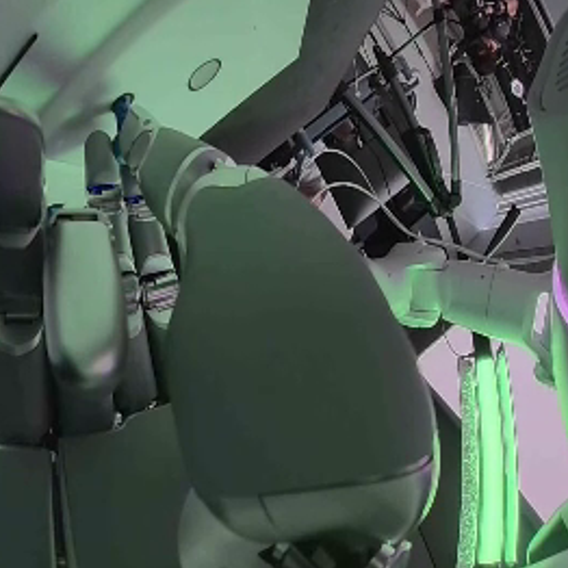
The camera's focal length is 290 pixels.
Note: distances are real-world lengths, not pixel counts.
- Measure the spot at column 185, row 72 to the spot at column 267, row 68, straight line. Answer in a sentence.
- Measured point to point, the spot at column 185, row 72 and the spot at column 267, row 68 are 10.5 centimetres apart.
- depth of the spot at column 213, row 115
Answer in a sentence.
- The z-distance from the camera to the spot at column 213, row 115 is 21.5 centimetres.
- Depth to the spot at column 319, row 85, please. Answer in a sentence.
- From where the picture was taken, the spot at column 319, row 85 is about 39.4 centimetres away.
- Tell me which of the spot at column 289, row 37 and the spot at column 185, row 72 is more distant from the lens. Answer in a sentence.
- In this photo, of the spot at column 289, row 37 and the spot at column 185, row 72, the more distant one is the spot at column 289, row 37.
